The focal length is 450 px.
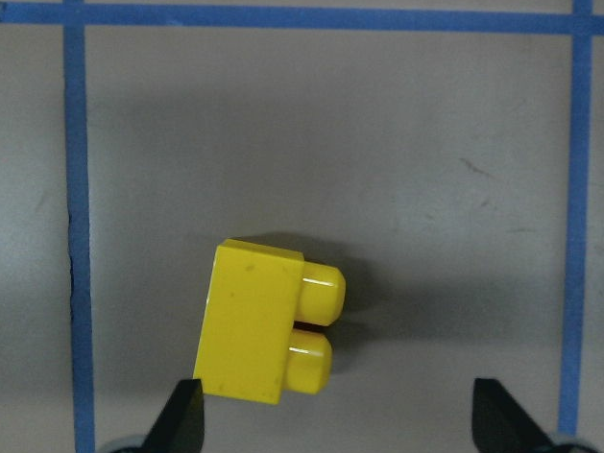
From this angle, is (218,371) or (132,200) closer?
(218,371)

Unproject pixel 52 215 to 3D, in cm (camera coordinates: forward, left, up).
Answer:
(21.1, 11.8, 0.5)

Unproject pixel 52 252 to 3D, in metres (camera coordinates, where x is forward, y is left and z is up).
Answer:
(0.213, 0.119, -0.013)

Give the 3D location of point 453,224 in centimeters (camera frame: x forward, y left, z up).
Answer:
(21.4, -7.3, 0.1)

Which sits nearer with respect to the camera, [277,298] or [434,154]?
[277,298]

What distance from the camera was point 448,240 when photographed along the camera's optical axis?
215mm

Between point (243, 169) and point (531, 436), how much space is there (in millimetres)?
154

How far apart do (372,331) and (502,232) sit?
79 millimetres

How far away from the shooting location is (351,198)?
213 mm

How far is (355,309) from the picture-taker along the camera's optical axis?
0.710 feet

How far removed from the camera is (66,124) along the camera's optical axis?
209 mm

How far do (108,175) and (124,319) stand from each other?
0.069 m

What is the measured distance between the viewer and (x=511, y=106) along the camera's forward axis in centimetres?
21.1

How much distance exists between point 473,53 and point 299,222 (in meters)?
0.115

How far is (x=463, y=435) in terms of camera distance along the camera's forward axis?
0.220m

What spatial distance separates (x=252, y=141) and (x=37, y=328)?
0.448 ft

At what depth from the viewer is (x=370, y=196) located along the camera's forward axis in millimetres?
213

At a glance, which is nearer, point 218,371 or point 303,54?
point 218,371

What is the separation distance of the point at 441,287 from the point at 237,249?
10.1 centimetres

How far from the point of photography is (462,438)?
22.0cm

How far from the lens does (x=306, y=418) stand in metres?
0.219
